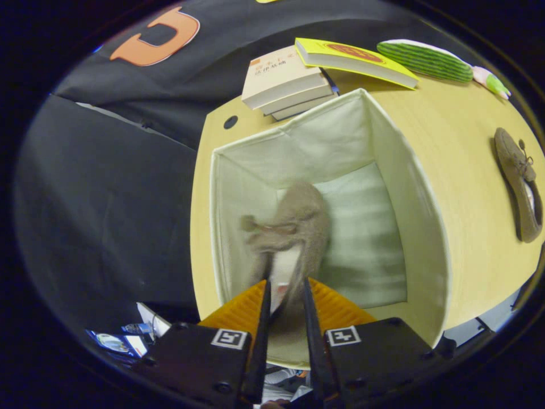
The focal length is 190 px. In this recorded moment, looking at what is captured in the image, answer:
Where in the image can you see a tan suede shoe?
(294, 221)

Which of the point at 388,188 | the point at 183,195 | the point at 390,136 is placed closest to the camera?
the point at 390,136

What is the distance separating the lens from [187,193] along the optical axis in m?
0.888

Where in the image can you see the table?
[459, 130]

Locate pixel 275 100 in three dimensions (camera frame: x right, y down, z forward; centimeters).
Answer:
(0.3, -24.1, 32.1)

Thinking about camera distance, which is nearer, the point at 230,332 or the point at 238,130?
the point at 230,332

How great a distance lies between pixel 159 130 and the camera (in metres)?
0.740

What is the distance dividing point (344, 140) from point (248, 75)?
346 millimetres

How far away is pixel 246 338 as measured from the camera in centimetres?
5.8

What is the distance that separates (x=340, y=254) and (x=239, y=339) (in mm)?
233

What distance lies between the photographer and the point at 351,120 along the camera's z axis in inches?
6.67

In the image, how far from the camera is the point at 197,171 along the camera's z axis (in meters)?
0.547

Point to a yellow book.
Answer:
(351,59)

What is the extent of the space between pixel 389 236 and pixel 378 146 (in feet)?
0.469

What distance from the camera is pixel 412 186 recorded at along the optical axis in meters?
0.122

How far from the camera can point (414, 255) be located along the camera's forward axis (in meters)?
0.151

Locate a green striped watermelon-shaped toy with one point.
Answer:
(425,59)

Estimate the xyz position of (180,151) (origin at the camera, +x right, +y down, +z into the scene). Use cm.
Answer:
(-48.1, -31.8, 84.9)

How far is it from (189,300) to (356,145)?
104.5cm

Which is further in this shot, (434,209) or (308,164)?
(308,164)

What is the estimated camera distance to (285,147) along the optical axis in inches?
8.29

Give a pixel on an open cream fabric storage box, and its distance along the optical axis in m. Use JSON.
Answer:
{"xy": [414, 187], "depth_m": 0.118}
